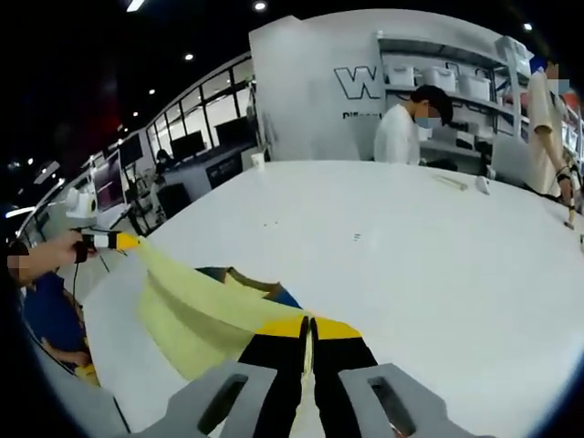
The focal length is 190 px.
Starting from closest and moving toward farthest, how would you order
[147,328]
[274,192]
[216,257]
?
[147,328] → [216,257] → [274,192]

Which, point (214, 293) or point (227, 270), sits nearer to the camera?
point (214, 293)

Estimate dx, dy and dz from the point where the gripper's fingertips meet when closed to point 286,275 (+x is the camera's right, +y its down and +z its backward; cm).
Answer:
(-3.6, 3.6, -23.8)

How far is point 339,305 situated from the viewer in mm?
287

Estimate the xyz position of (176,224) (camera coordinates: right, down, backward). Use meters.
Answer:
(-0.495, -0.015, -0.670)

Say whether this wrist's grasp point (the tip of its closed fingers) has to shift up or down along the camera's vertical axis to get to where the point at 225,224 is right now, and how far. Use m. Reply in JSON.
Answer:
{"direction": "up", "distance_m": 0.067}

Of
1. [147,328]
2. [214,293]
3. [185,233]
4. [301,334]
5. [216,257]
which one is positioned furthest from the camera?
[185,233]

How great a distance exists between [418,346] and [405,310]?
66mm

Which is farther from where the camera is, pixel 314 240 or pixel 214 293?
pixel 314 240

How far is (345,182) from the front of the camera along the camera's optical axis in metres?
0.756

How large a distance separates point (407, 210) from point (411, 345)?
0.409 m

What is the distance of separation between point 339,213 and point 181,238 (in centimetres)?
51.5

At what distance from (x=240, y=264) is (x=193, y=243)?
21.9cm

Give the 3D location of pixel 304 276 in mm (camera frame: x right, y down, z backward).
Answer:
(10, 91, -357)

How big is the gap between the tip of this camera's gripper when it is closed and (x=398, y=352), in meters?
0.180

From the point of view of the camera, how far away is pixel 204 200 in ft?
2.789

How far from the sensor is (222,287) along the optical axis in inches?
7.13

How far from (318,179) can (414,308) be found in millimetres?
693

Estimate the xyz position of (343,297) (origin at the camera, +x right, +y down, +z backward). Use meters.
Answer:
(0.074, 0.115, -0.300)

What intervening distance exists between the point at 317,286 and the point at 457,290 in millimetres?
266

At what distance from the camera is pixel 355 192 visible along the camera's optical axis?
659 millimetres

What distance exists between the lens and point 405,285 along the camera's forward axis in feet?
0.957

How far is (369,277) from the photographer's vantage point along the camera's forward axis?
325 millimetres

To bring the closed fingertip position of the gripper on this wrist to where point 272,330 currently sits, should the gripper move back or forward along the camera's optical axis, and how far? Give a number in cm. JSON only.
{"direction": "back", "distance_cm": 4.2}

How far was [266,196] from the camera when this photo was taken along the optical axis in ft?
2.437

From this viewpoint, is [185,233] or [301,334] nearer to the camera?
[301,334]

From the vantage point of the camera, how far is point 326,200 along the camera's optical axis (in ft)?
2.074
